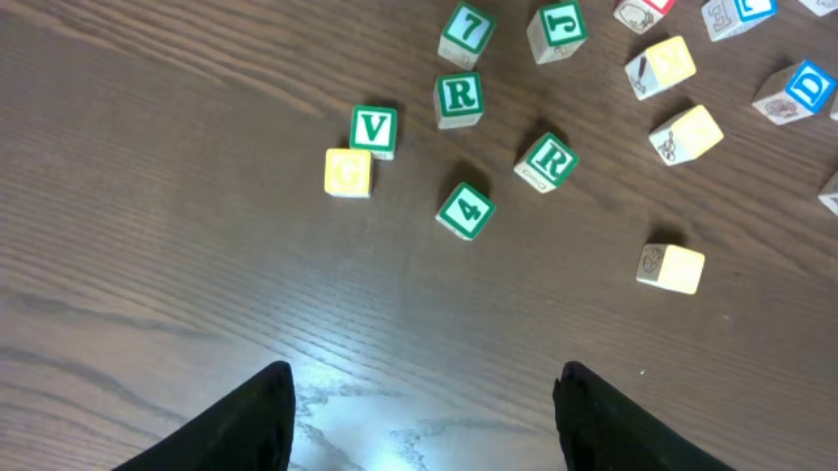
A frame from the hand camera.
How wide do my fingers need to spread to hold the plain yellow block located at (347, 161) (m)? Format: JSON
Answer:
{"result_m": 0.031}
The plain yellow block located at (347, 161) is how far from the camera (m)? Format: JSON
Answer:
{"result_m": 0.291}
